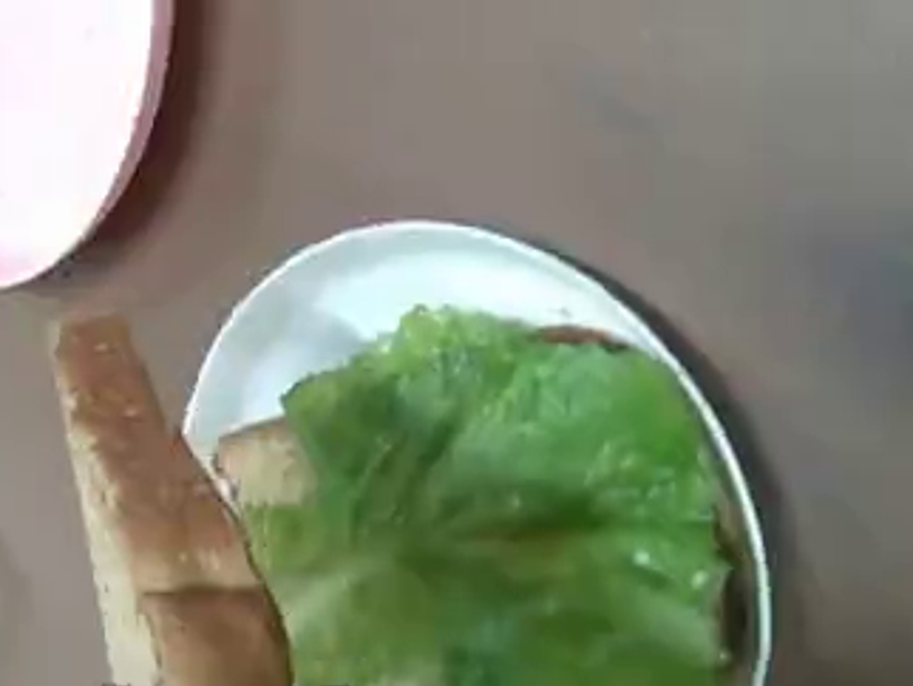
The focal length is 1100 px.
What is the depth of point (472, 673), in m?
0.26
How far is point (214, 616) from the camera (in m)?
0.13
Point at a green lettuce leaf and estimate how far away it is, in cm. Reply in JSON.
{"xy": [503, 531], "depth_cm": 25.7}
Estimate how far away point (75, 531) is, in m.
0.43
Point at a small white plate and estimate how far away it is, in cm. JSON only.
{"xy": [347, 290], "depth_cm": 31.5}
